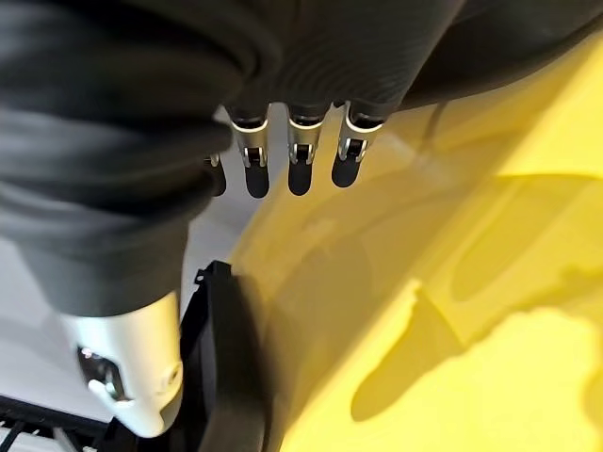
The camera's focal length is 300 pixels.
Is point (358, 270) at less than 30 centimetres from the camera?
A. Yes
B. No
A
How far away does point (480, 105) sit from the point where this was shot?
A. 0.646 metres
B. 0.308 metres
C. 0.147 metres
C
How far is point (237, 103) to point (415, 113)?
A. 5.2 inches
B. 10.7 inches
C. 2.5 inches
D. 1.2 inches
A
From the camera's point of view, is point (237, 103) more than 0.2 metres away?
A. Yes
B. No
B
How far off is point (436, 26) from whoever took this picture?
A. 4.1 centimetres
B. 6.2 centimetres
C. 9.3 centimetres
B
